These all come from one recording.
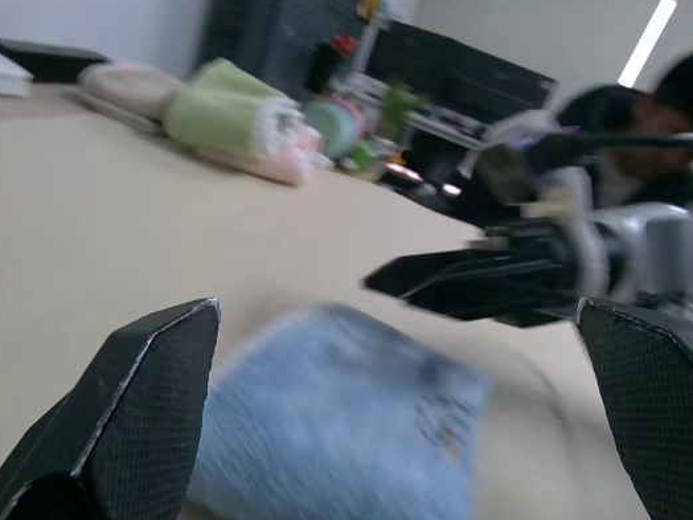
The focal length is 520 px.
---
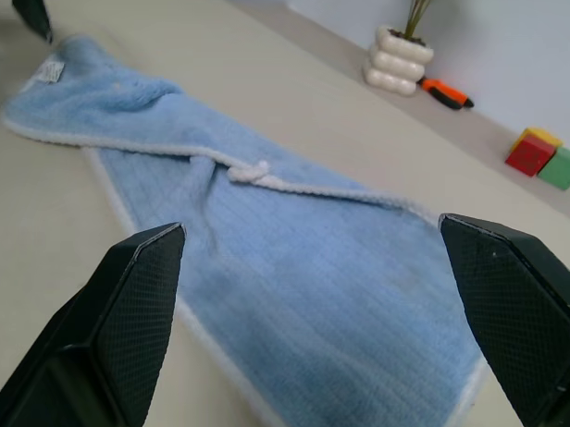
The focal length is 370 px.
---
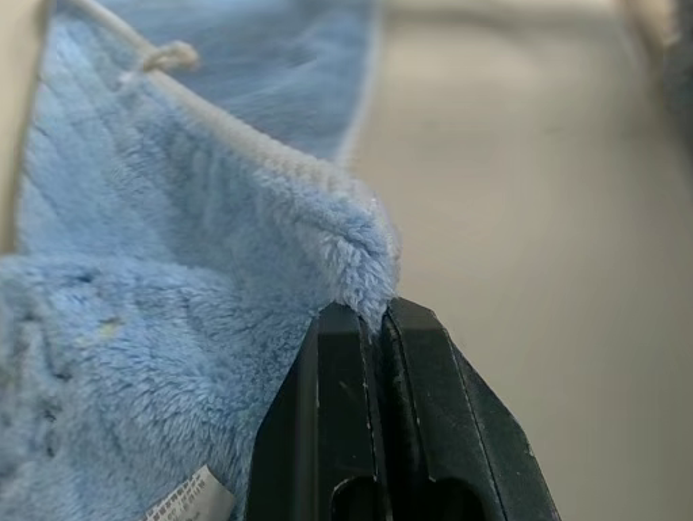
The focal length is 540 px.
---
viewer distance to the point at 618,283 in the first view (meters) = 0.30
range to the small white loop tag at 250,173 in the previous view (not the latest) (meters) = 0.30
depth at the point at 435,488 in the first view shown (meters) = 0.19
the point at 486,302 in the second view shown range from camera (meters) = 0.08
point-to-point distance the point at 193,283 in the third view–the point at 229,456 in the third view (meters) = 0.04
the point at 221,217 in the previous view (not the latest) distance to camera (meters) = 0.25
